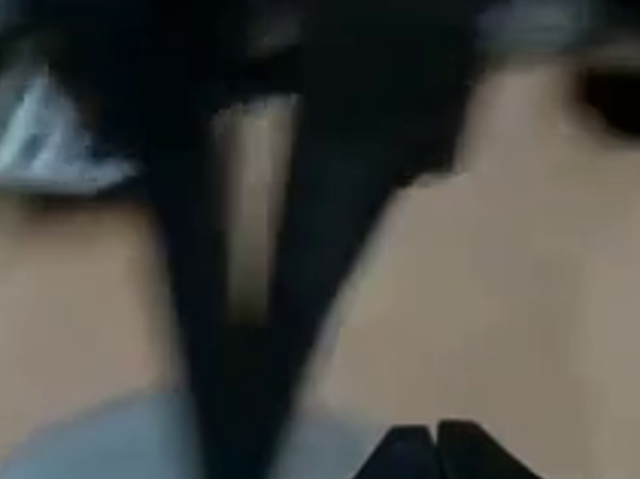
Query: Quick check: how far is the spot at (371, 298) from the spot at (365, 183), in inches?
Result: 12.0
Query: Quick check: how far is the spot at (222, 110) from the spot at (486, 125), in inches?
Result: 16.0
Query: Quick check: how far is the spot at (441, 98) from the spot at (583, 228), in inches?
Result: 13.6
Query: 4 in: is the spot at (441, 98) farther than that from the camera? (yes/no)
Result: yes
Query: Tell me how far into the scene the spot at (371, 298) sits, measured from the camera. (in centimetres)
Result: 44.3
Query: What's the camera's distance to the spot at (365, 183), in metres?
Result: 0.142
